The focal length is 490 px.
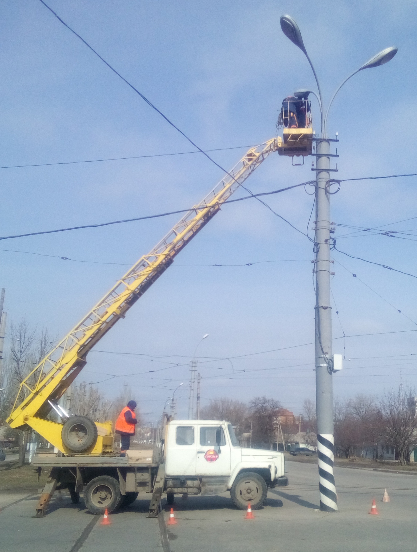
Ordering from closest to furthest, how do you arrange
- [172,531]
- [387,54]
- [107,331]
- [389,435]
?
[172,531] < [387,54] < [107,331] < [389,435]

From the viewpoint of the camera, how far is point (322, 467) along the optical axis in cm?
1245

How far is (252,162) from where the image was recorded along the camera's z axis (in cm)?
1616

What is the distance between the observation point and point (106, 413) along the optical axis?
47.7 meters

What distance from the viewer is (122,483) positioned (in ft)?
41.3

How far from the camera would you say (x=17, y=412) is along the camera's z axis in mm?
13938

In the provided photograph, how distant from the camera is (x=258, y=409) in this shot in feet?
236

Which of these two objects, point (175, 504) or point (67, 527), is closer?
point (67, 527)

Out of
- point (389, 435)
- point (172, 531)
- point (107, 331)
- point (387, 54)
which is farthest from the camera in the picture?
point (389, 435)

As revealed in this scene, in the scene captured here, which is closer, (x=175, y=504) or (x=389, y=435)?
(x=175, y=504)

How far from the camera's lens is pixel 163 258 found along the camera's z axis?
50.8 ft

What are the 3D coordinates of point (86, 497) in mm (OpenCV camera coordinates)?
(-3071, 5587, 12469)

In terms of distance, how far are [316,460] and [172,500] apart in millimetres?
39323

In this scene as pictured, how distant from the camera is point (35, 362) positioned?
31.6 meters

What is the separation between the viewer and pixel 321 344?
13219mm

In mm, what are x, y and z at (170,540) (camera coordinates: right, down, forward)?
(-708, 4927, 9188)

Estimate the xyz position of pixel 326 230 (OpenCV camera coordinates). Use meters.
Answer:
(3.38, -1.29, 14.09)

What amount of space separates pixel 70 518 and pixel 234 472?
13.7 ft

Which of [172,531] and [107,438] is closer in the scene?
[172,531]

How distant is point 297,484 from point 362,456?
60.0m

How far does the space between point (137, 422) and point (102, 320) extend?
3.16m

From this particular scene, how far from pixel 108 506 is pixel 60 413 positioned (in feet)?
9.69

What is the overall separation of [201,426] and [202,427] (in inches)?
1.8
